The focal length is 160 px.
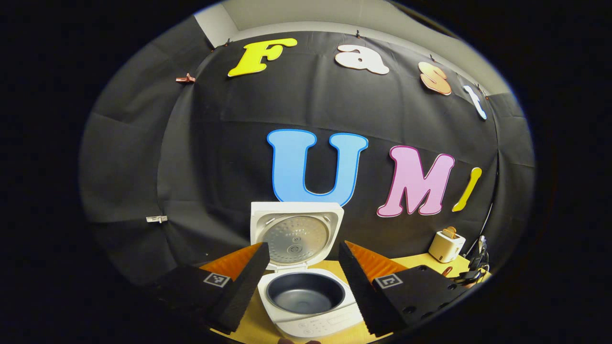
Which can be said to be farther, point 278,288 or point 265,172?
point 265,172

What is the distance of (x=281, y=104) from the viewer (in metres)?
0.464

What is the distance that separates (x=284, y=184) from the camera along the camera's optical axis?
504 mm

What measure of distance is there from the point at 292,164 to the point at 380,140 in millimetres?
308

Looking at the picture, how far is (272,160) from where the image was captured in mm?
498

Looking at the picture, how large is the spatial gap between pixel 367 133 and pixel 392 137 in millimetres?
96

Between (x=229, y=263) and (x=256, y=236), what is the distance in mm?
233

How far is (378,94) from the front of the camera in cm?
43.2

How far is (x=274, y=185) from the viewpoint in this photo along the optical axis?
0.507 meters

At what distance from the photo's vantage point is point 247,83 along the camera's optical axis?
0.459m

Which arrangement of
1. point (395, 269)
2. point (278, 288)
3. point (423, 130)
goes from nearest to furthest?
point (395, 269), point (278, 288), point (423, 130)

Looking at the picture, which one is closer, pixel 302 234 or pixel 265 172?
pixel 302 234

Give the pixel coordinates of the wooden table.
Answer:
(416, 262)

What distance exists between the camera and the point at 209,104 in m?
0.476

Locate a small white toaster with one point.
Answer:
[446, 245]

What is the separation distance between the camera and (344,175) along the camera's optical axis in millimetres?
483

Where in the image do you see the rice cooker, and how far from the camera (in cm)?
[306, 286], 36.1 cm

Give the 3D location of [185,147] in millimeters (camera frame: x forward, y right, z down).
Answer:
(492, -504, -130)

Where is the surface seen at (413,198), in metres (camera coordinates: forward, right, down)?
(0.475, 0.418, 0.103)

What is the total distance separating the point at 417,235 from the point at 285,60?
3.444 ft
